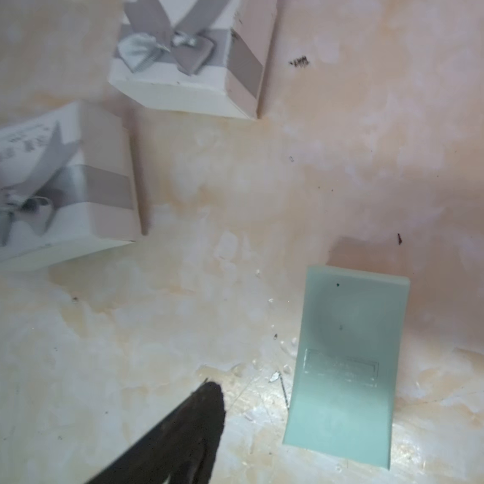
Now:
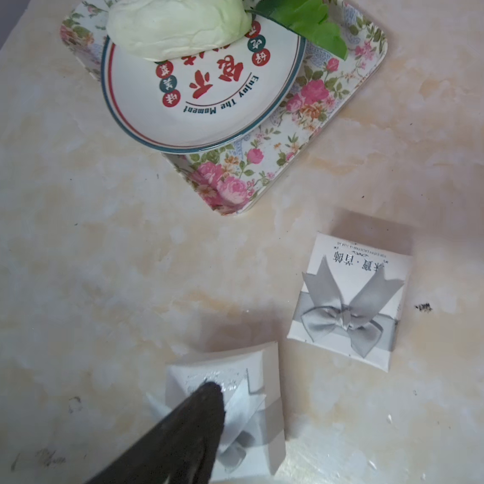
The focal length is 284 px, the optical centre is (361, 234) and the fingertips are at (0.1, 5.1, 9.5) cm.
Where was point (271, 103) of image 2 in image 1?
out of view
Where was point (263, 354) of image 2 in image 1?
[80, 105]
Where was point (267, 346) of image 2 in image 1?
[93, 106]
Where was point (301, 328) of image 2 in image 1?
[121, 64]
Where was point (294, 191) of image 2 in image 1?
out of view
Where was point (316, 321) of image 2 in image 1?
[134, 48]
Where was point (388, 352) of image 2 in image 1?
[227, 72]
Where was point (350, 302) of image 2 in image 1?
[178, 23]
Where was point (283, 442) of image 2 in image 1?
[137, 230]
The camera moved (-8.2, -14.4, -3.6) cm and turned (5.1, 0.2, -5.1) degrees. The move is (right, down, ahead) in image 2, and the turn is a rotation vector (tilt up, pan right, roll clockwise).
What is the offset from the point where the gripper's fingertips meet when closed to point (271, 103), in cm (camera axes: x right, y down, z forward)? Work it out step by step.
Same point in image 1: out of view, so can't triangulate
Depth ~ 24.4 cm
Right of the camera ~ -7.7 cm
Down from the camera ~ -10.5 cm
Offset = (right, down, depth) - fingertips = (-7.7, -10.5, 24.4) - (0.1, 5.1, 9.5) = (-7.8, -15.6, 14.9) cm
Is that point where the fingertips would close? no
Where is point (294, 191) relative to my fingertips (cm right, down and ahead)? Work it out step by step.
Same point in image 1: out of view, so can't triangulate
Depth ~ 25.5 cm
Right of the camera ~ -6.0 cm
Down from the camera ~ -3.6 cm
Offset = (right, down, depth) - fingertips = (-6.0, -3.6, 25.5) - (0.1, 5.1, 9.5) = (-6.1, -8.7, 16.0) cm
Is that point where the fingertips would close? no
